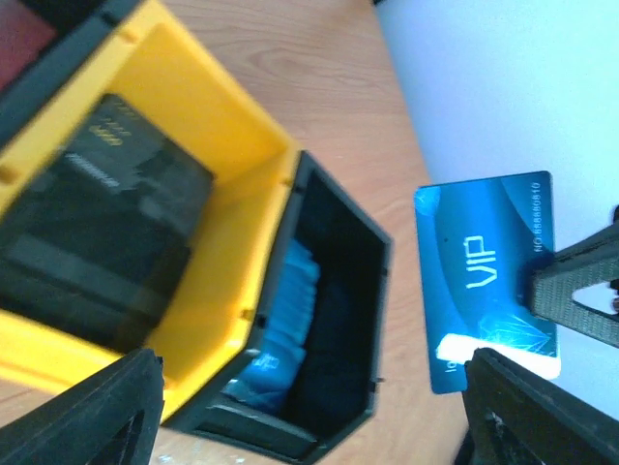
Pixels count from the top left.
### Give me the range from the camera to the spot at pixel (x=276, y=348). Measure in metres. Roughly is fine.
0.28 m

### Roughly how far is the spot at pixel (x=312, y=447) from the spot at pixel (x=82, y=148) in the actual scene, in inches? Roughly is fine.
9 in

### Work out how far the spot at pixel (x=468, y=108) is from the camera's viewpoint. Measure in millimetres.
622 mm

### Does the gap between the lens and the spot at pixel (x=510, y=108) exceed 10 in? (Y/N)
Y

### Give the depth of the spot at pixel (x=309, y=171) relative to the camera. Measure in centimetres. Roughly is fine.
26 cm

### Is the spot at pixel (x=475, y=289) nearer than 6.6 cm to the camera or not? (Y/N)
N

